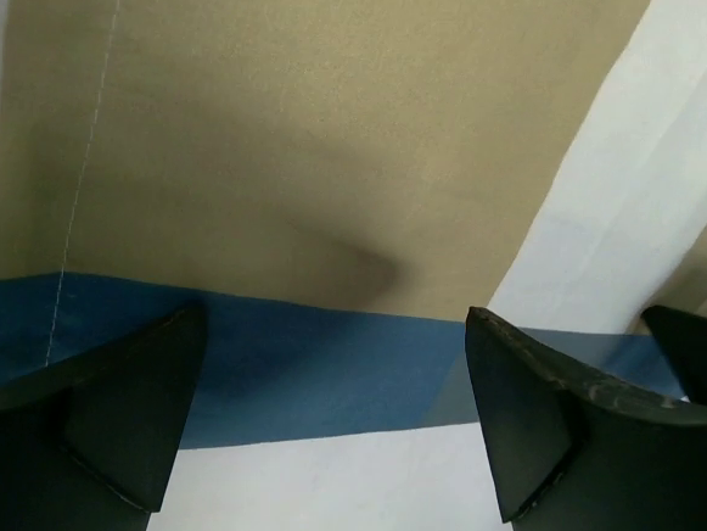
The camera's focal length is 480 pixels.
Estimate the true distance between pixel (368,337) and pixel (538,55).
4.6 in
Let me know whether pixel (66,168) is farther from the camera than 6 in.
no
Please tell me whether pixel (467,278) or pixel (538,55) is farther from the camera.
pixel (467,278)
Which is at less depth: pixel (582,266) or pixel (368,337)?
pixel (368,337)
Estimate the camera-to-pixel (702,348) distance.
10.5 in
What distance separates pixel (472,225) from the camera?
7.3 in
